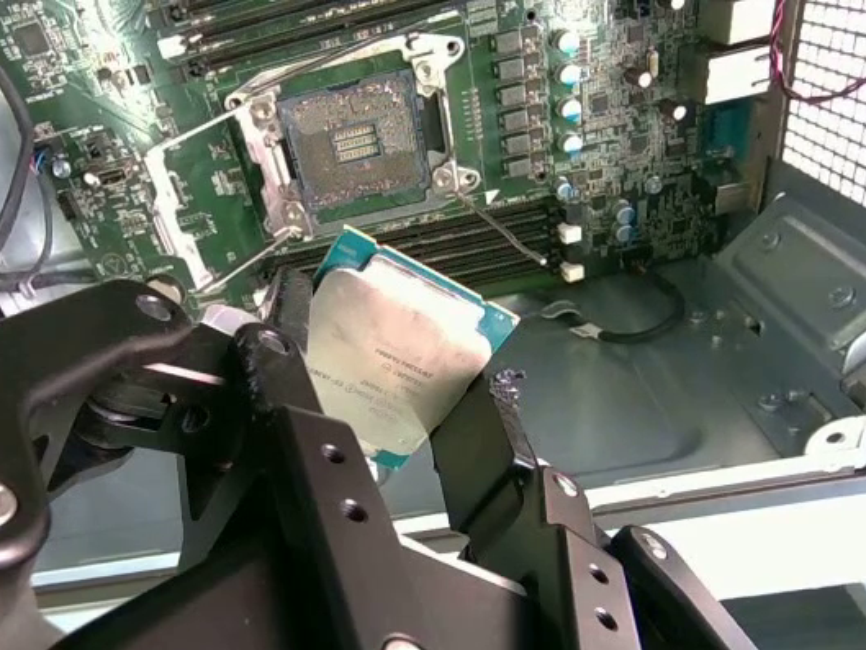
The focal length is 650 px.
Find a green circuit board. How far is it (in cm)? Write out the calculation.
Location: (117, 77)
Endpoints: (43, 153), (732, 153)
Size in pixels = 732 - 43 = 689 px
True size ≈ 30.7 cm
Distance from the camera = focal length * true size / size in pixels = 650 * 30.7 / 689 = 29.0 cm
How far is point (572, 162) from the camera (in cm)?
29.0
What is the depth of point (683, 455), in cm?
22.1
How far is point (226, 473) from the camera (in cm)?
10.6
